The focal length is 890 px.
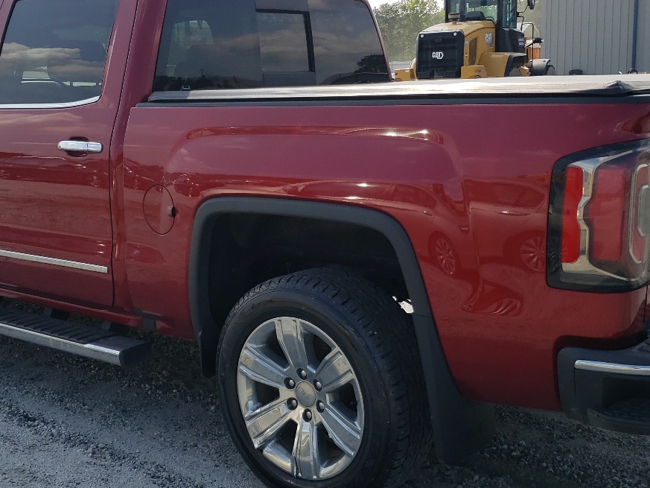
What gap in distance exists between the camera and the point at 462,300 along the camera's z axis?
2814 mm

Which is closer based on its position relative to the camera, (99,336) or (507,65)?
(99,336)

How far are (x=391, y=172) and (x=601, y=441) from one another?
1770 millimetres

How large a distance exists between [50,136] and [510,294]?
222 centimetres

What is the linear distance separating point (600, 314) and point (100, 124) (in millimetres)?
2188

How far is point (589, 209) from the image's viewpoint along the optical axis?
251 cm

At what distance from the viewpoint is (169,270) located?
3.61 meters

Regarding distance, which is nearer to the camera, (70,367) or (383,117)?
(383,117)

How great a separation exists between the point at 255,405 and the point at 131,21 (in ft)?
5.65

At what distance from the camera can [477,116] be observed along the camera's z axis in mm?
2696

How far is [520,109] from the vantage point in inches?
103

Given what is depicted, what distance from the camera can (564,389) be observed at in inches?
105

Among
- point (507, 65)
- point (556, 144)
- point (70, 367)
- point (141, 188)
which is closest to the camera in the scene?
point (556, 144)

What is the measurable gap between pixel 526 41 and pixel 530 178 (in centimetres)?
2617

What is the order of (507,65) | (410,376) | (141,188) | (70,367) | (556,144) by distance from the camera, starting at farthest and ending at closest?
(507,65)
(70,367)
(141,188)
(410,376)
(556,144)

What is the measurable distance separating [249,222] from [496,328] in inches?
45.4

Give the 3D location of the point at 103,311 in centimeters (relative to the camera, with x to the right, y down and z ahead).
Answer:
(-101, 31, 400)

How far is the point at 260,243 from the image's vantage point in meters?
3.65

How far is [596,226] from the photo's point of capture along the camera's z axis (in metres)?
2.52

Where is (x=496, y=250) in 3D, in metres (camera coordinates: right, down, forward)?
(0.51, 0.02, 2.70)

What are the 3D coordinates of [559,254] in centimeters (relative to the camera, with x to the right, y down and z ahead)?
(67, 3, 259)

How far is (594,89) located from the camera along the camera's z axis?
2.61 m
